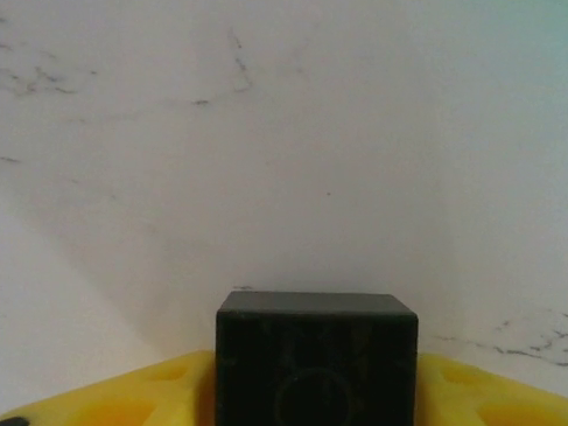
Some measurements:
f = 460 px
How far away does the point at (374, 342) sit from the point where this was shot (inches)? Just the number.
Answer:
3
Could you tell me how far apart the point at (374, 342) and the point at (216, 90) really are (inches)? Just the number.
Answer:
2
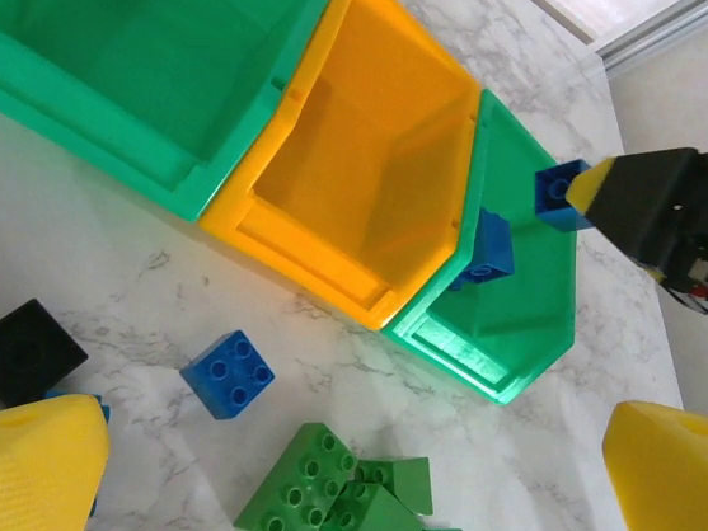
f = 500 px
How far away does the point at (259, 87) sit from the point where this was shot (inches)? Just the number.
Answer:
9
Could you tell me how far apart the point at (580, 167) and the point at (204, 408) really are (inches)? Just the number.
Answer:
10
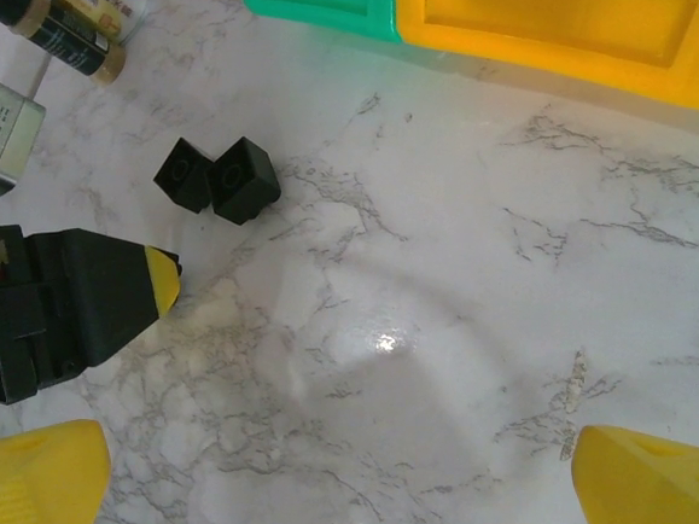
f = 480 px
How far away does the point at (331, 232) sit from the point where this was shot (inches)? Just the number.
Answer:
9
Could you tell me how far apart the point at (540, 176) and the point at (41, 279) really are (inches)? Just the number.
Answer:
8
